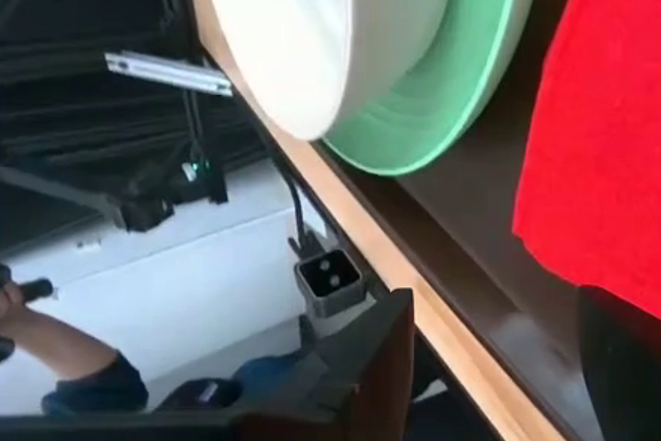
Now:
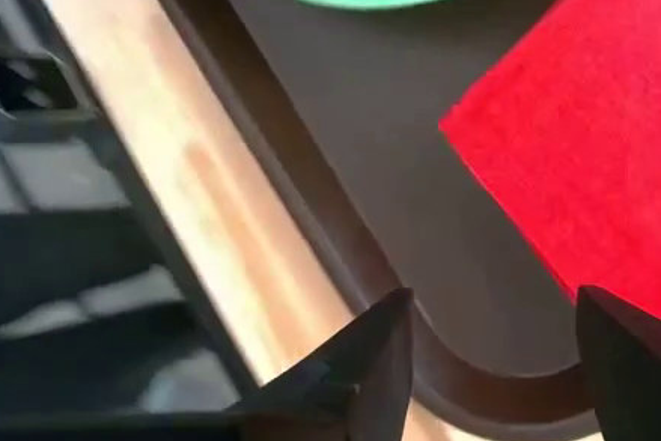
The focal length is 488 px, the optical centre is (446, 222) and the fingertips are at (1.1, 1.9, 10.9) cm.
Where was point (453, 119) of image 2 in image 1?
[519, 228]
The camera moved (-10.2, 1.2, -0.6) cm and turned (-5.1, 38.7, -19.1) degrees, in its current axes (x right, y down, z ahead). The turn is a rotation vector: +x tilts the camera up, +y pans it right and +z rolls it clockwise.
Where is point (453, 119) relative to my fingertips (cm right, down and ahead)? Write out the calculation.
In image 1: (519, 228)
Lens distortion: small
Without the rotation = (519, 228) rotated by (5.1, -38.7, 19.1) degrees = (170, 146)
Parallax in x = 170 - 453 = -283 px
Pixels from centre = 170 - 446 = -276 px
Depth = (focal length × move right - pixels from centre × move ahead) / parallax = (488 × (-10.2) - (-276) × (-0.6)) / (-283) = (-4977.6 - 165.6) / (-283) = -5143.2 / (-283) = 18.2 cm
Right of the camera = (x - centre x) × depth / focal length = (453 - 446) × 18.2 / 488 = 0.3 cm
Down from the camera = (y - centre y) × depth / focal length = (119 - 222) × 18.2 / 488 = -3.8 cm
From the fingertips = (right, down, depth) - fingertips = (0.3, -3.8, 18.2) - (1.1, 1.9, 10.9) = (-0.8, -5.7, 7.3) cm
Between the fingers? no
